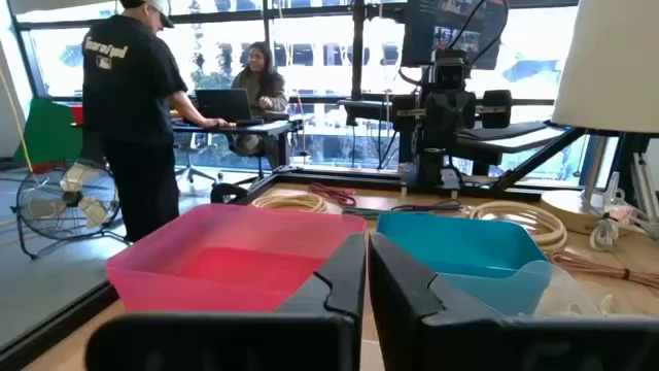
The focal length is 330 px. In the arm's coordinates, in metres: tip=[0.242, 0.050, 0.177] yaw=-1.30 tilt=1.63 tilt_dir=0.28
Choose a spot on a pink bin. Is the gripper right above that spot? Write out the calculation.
Pink bin: pixel (228, 261)
Going straight down, the gripper lands: below the picture
Error right in the picture ~ -0.157 m
Error up in the picture ~ 0.321 m
Picture right, in the arm's axes = (cos(yaw), sin(yaw)) = (cos(-1.30), sin(-1.30)) = (0.267, -0.964)
Picture up, in the arm's axes = (-sin(yaw), cos(yaw)) = (0.964, 0.267)
Move = error right * picture right + error up * picture up = -0.157 * (0.267, -0.964) + 0.321 * (0.964, 0.267) = (0.268, 0.237) m
Goal = tip + move = (0.242, 0.050) + (0.268, 0.237) = (0.510, 0.287) m
Distance to move = sqrt(0.268**2 + 0.237**2) = 0.358 m
Lined up (within 0.02 m)? 0.358 >= 0.02, so no
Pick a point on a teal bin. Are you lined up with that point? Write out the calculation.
Teal bin: pixel (475, 248)
Going straight down, the gripper lands: below the picture
Error right in the picture ~ 0.184 m
Error up in the picture ~ 0.313 m
Picture right, in the arm's axes = (cos(yaw), sin(yaw)) = (cos(-1.30), sin(-1.30)) = (0.267, -0.964)
Picture up, in the arm's axes = (-sin(yaw), cos(yaw)) = (0.964, 0.267)
Move = error right * picture right + error up * picture up = 0.184 * (0.267, -0.964) + 0.313 * (0.964, 0.267) = (0.351, -0.094) m
Goal = tip + move = (0.242, 0.050) + (0.351, -0.094) = (0.593, -0.044) m
Distance to move = sqrt(0.351**2 + (-0.094)**2) = 0.363 m
Lined up (within 0.02 m)? 0.363 >= 0.02, so no
